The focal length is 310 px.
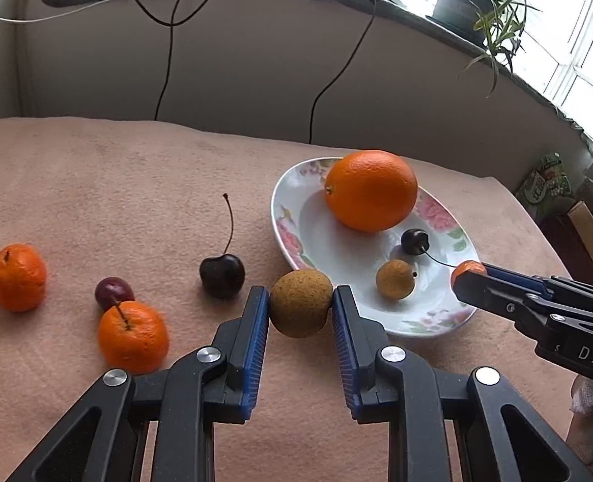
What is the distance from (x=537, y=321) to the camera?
10.9 cm

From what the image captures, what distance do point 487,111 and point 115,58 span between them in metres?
0.681

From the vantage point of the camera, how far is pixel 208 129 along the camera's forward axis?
0.438 m

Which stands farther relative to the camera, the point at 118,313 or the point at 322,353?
the point at 322,353

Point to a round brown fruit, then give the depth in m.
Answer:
[301, 303], 0.112 m

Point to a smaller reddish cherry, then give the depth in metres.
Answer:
(114, 292), 0.147 metres

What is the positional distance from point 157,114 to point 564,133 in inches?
39.26

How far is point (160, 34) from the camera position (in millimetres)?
318

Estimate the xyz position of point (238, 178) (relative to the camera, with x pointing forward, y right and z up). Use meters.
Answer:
(0.267, -0.051, 0.054)

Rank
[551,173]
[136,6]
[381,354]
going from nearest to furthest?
1. [381,354]
2. [136,6]
3. [551,173]

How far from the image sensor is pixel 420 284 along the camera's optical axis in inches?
9.19

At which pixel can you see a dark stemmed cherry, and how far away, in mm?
(222, 275), 175 mm

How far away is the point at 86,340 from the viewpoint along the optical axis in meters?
0.138

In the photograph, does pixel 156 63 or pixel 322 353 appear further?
pixel 156 63

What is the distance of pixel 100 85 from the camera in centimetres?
34.6

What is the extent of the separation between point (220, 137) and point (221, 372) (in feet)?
0.898

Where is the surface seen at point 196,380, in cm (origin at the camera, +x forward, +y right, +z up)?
(7.1, -2.5, -3.6)

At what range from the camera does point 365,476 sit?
0.128 m

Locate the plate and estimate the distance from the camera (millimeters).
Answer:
(287, 233), 201 millimeters

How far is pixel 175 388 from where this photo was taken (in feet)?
0.222

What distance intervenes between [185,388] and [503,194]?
1.751 feet
